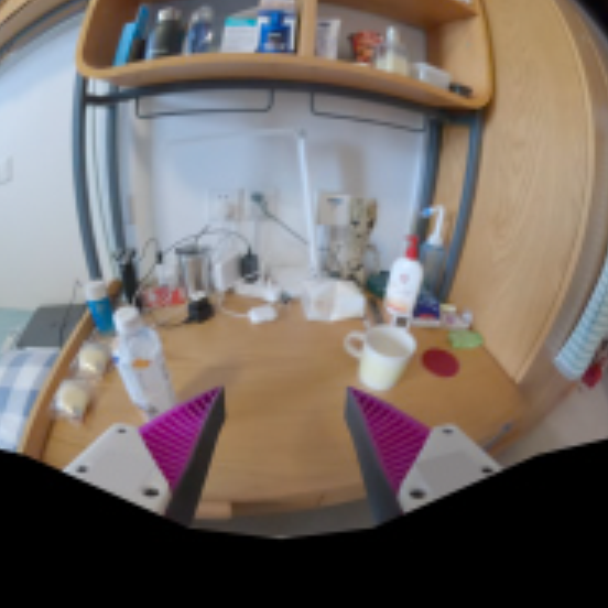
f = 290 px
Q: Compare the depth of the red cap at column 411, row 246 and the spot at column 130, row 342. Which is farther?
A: red cap at column 411, row 246
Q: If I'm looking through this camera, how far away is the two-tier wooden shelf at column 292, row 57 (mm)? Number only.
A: 329
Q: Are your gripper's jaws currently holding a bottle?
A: No, there is nothing between the gripper's jaws.
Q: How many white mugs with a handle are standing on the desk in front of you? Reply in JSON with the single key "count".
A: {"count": 1}
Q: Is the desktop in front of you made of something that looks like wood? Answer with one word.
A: Yes
